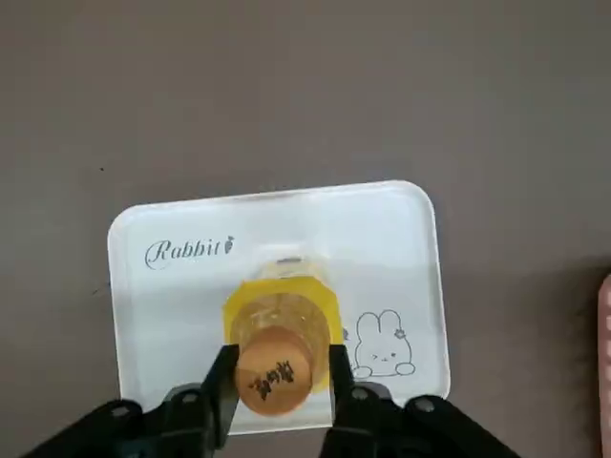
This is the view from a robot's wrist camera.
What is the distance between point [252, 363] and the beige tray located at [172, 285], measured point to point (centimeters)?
24.1 cm
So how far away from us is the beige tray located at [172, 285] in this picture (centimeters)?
35.1 cm
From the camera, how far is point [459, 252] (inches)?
13.6 in
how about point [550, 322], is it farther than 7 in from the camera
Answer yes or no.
Yes
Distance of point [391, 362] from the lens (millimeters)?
346 mm
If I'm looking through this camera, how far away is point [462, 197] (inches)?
13.7 in
